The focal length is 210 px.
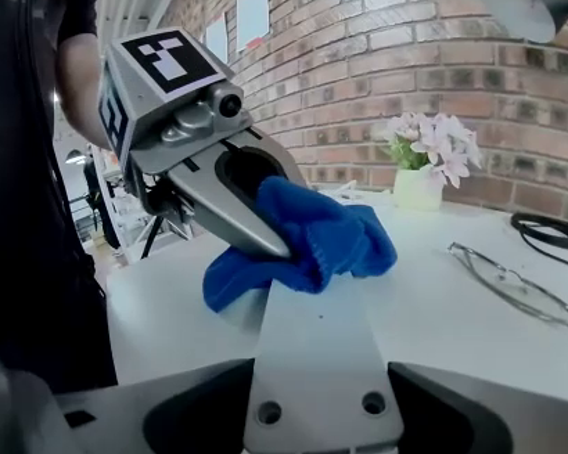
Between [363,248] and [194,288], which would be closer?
[363,248]

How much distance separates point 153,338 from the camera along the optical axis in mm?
143

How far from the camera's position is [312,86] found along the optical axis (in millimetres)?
600

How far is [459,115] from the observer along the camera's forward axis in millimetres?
337

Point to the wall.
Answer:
[439,29]

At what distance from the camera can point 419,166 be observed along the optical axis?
346 mm

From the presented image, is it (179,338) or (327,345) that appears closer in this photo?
(327,345)

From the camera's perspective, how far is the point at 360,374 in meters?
0.08

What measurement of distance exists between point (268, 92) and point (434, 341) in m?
0.89

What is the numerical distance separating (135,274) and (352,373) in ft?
0.95

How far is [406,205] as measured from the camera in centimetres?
37.2

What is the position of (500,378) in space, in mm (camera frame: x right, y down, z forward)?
(117, 82, 58)

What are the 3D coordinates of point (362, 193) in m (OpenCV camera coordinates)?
(0.205, -0.095, 0.532)

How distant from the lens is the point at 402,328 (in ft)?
0.38

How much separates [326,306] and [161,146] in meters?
0.15

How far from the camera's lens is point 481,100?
291 millimetres

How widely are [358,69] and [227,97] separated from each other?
525mm

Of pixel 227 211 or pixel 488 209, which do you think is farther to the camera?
pixel 488 209
